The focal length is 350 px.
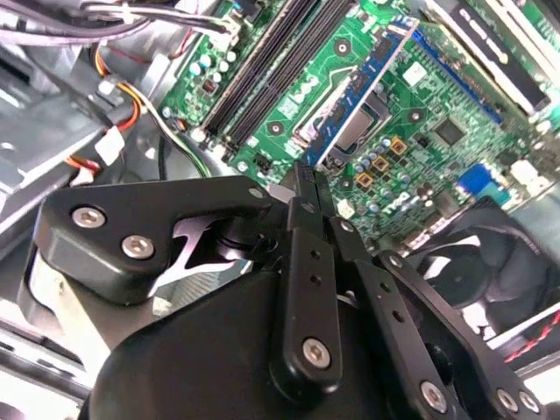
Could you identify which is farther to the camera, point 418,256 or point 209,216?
point 418,256

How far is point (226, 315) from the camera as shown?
0.238ft

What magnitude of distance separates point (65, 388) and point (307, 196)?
0.605 ft

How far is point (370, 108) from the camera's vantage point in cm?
25.4

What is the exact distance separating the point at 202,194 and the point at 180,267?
0.073 ft

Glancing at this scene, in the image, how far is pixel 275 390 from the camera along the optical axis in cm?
6.3

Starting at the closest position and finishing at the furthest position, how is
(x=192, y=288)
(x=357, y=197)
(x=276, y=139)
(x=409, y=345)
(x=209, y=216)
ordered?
(x=409, y=345)
(x=209, y=216)
(x=192, y=288)
(x=276, y=139)
(x=357, y=197)

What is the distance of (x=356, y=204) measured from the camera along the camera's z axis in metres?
0.304

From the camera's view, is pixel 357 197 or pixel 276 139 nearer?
pixel 276 139

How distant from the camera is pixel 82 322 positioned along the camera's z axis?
0.227ft

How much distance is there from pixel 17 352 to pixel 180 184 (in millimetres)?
171

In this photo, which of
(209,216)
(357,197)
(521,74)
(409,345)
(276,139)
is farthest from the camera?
(357,197)

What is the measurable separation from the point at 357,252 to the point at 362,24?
180mm

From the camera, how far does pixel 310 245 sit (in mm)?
99

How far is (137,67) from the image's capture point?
0.869ft

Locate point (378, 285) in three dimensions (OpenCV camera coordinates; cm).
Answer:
(2.7, 2.1, 9.6)

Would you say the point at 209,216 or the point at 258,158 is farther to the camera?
the point at 258,158

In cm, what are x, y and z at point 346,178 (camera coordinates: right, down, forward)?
(5.6, -2.6, 29.1)

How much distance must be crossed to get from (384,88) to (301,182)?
5.61 inches

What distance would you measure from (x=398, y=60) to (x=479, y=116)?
0.253 feet

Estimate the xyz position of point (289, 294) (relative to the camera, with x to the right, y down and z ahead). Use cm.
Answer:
(0.2, 1.9, 7.7)

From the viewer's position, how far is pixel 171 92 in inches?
10.34

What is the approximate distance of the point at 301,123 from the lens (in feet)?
0.871
